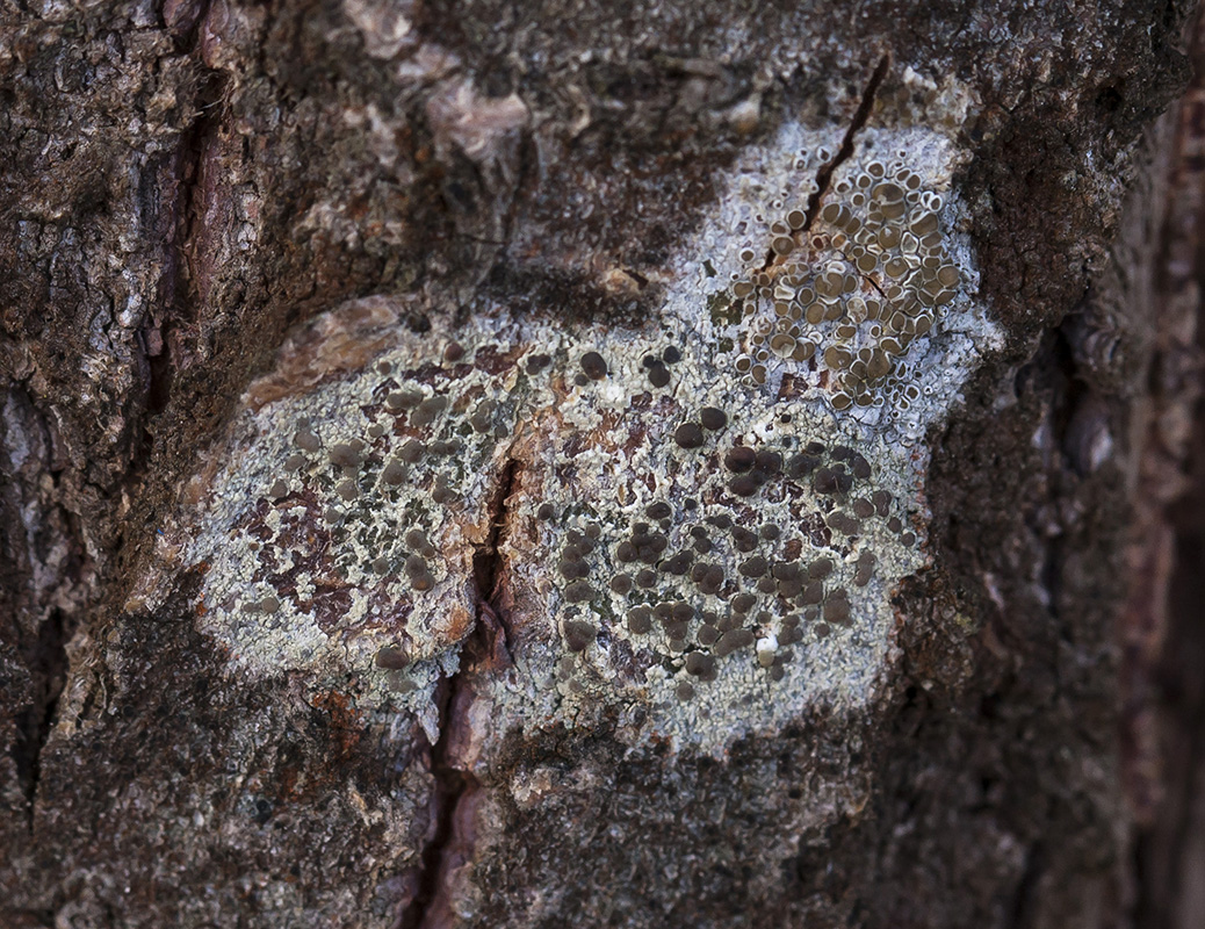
Depth to the whitish gray lichen crust located at <623, 474>, please. (in cm) No need to be exact. Format: JSON
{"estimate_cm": 3}
